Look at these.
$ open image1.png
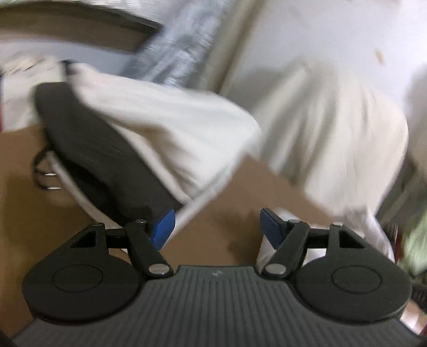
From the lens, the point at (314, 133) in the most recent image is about 74 cm away.
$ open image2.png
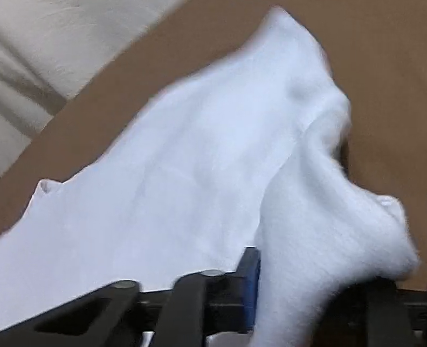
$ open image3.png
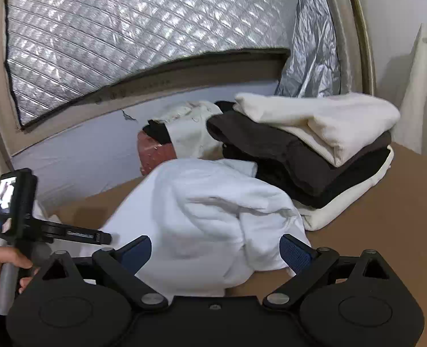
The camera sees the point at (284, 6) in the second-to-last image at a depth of 35 cm.
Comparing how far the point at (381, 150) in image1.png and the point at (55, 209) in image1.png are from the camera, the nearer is the point at (55, 209) in image1.png.
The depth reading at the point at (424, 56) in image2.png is 18 cm.
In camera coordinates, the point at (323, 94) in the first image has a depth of 72 cm.
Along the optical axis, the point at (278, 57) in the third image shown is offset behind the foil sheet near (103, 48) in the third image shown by 32 cm.
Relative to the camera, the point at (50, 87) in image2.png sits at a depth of 88 cm.
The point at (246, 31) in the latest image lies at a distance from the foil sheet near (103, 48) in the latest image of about 56 cm.
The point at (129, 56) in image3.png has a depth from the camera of 69 cm.
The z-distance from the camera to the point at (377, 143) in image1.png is 66 cm.
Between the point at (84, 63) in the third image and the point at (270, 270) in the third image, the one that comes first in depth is the point at (270, 270) in the third image.
